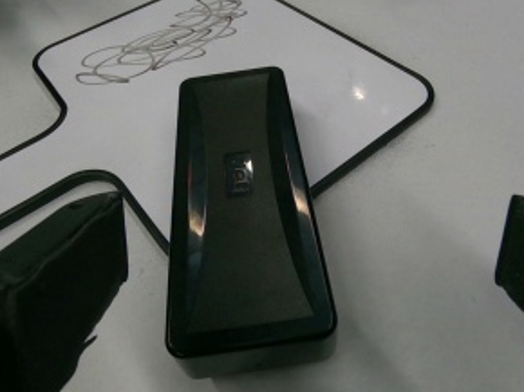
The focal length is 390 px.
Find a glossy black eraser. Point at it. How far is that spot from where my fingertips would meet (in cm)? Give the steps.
Where the fingertips would meet: at (301, 198), depth ≈ 11.2 cm
Glossy black eraser: at (250, 306), depth ≈ 11.7 cm
Forward = object depth - fingertip depth = 11.7 - 11.2 = 0.5 cm
Right of the fingertips ≈ -1.5 cm
Down from the fingertips ≈ 3.3 cm
Total distance = √(forward² + right² + down²) = √(0.5² + (-1.5)² + 3.3²) = 3.7 cm
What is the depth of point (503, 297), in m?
0.141
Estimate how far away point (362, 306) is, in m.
0.143
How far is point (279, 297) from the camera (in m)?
0.118
